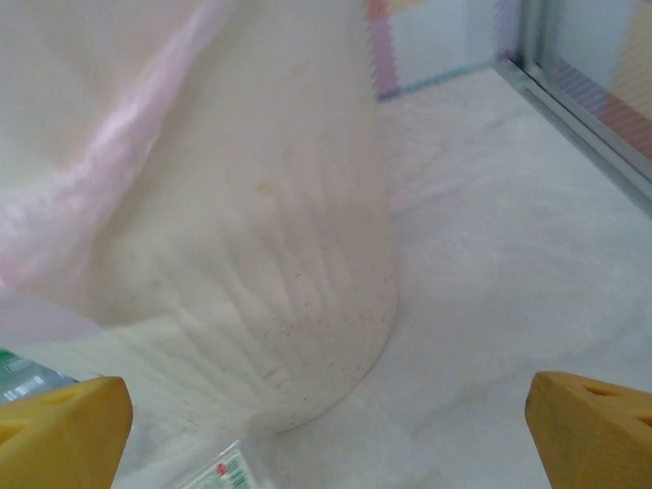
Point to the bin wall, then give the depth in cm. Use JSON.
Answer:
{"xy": [225, 225], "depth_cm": 11.5}

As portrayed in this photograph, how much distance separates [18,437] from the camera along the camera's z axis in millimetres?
64

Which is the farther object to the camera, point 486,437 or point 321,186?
point 486,437

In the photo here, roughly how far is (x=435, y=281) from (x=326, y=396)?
120 millimetres

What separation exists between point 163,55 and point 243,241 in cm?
5.9

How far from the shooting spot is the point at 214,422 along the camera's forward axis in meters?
0.227

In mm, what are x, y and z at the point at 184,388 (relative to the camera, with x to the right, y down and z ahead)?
(-62, 65, 181)

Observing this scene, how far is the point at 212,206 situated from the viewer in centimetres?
10.8

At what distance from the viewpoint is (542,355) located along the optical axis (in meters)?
0.247

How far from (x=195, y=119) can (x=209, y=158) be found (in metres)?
0.012

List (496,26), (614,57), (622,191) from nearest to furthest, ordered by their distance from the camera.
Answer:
(622,191)
(614,57)
(496,26)

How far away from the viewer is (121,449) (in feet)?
0.294

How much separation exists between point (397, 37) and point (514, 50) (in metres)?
0.158

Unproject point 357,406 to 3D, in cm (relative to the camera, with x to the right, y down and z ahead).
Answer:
(2.3, 10.4, 25.7)

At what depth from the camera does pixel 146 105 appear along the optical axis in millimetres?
81

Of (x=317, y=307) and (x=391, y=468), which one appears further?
(x=391, y=468)

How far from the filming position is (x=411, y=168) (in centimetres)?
38.9

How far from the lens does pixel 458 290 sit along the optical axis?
291mm
